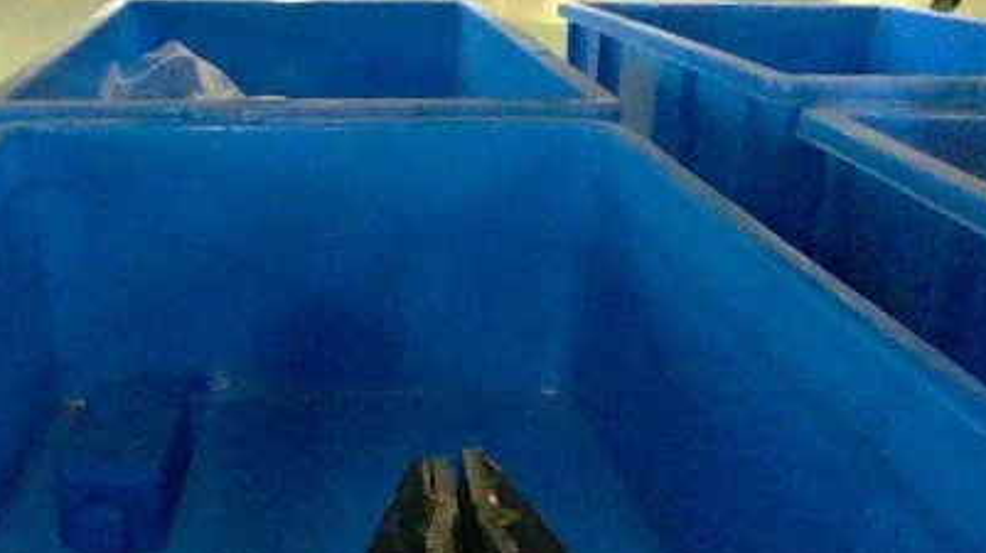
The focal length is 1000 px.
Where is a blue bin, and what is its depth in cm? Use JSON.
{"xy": [406, 74], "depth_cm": 97.2}
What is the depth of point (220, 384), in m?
0.548
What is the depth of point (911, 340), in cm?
27.3
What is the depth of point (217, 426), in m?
0.522
